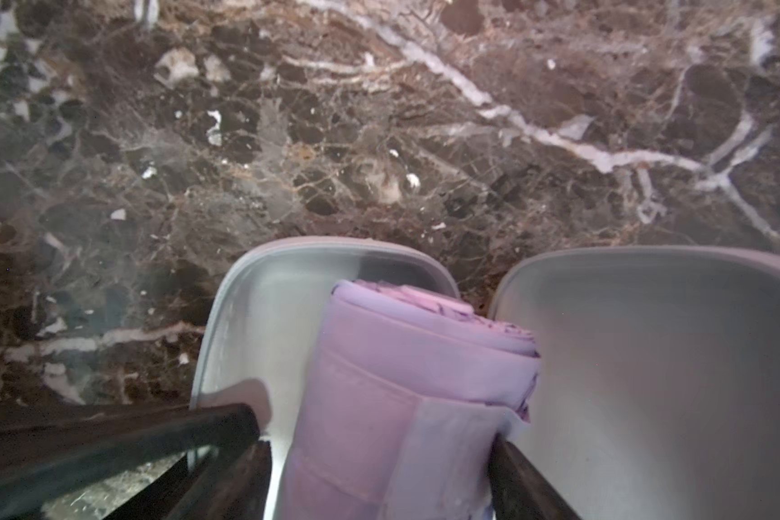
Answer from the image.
sideways offset the lilac umbrella at pixel (413, 432) vs gripper
[centimetres]
0.8 cm to the right.
Please report the distance between the lens and the lilac umbrella at pixel (413, 432).
1: 7.4 cm 2: 18.8 cm 3: 11.8 cm
1
up or down, end-effector frame, gripper line to the lilac umbrella at pixel (413, 432), how far
1: 2.4 cm down 2: 2.4 cm up
2
